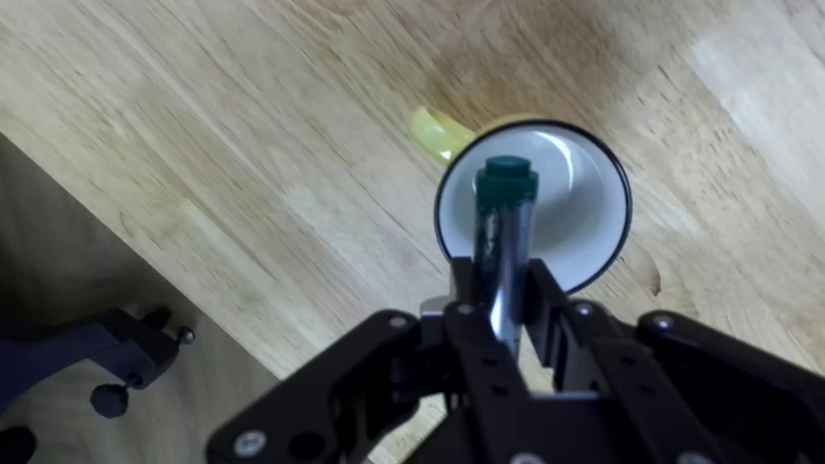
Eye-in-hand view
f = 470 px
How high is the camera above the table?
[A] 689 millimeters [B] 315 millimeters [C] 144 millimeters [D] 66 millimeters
[B] 315 millimeters
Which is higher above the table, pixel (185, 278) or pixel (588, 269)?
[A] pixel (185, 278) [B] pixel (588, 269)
[B] pixel (588, 269)
